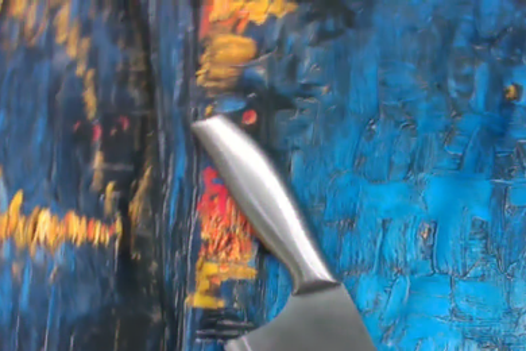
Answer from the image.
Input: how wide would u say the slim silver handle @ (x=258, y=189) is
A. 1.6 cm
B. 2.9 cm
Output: B.
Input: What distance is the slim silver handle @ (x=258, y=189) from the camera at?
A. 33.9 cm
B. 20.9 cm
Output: A.
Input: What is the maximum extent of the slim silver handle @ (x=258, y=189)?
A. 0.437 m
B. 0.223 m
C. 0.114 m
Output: C.
